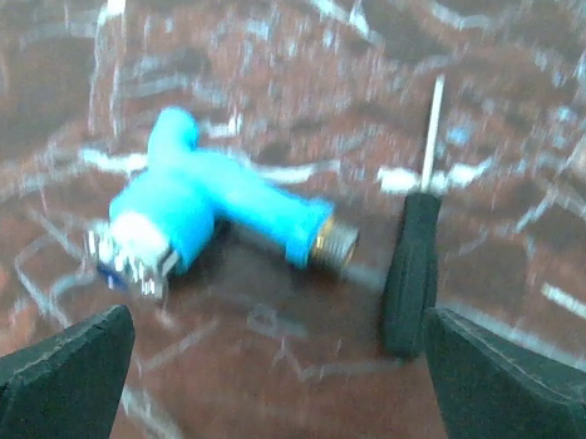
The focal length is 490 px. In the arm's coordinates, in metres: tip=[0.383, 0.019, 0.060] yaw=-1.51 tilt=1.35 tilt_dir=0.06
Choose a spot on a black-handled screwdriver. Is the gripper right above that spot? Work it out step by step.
Black-handled screwdriver: pixel (409, 291)
Going straight down, the gripper lands at: (267, 361)
Gap right in the picture: about 0.054 m
Gap up in the picture: about 0.023 m
Picture right, in the arm's axes = (cos(yaw), sin(yaw)) = (cos(-1.51), sin(-1.51)) = (0.061, -0.998)
Picture up, in the arm's axes = (-sin(yaw), cos(yaw)) = (0.998, 0.061)
Move = gap right * picture right + gap up * picture up = 0.054 * (0.061, -0.998) + 0.023 * (0.998, 0.061) = (0.026, -0.052) m
Target = tip + move = (0.383, 0.019) + (0.026, -0.052) = (0.409, -0.033) m
Distance to move = sqrt(0.026^2 + (-0.052)^2) = 0.058 m
Lined up (within 0.02 m)? 0.058 >= 0.02, so no
